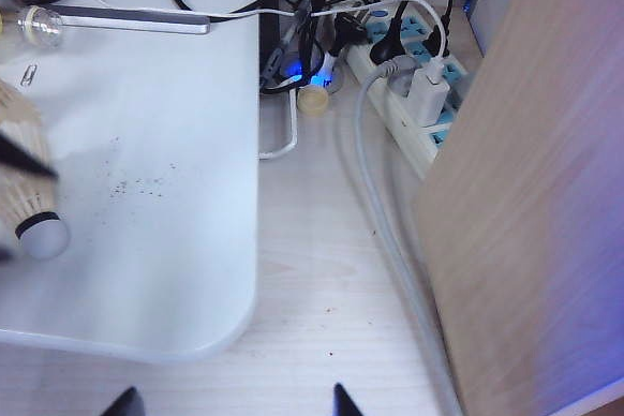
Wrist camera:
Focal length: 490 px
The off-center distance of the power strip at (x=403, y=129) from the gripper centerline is 11 centimetres to the right.
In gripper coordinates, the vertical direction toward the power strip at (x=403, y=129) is down.
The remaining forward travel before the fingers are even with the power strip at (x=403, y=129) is 37 centimetres.
